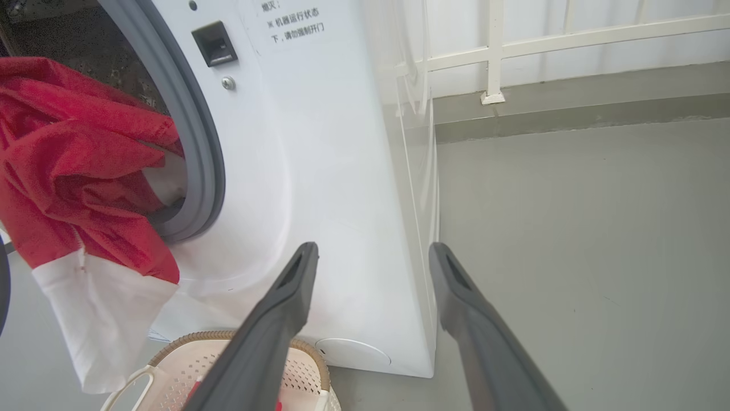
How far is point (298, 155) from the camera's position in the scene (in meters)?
0.188

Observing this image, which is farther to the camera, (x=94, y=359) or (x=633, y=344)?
(x=633, y=344)

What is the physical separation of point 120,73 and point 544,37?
1164mm

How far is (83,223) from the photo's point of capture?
0.246 m

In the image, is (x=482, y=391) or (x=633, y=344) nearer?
(x=482, y=391)

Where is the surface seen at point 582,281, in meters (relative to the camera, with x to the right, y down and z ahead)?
(0.398, 0.098, 0.497)

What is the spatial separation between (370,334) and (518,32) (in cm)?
109.0

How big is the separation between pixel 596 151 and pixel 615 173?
0.400 ft

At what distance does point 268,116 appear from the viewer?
18.7 centimetres

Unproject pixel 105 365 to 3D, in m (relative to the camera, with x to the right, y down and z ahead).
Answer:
(-0.253, 0.136, 0.263)

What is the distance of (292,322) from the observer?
0.080 meters

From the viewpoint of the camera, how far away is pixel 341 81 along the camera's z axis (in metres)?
0.151

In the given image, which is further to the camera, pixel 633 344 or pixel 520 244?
pixel 520 244

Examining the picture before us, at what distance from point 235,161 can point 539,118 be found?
98.4cm

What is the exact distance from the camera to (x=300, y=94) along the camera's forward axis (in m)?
0.160

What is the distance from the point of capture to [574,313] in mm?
458

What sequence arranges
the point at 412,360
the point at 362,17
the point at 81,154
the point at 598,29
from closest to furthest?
the point at 362,17, the point at 81,154, the point at 412,360, the point at 598,29

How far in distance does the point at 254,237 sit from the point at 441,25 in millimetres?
1038

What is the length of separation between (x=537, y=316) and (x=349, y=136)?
0.475m

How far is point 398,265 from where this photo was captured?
24.4 cm

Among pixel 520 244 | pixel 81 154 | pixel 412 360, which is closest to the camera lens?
pixel 81 154

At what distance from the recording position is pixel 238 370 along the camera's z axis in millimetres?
60

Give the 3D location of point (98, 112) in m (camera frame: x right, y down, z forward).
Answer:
(-0.231, -0.100, 0.235)
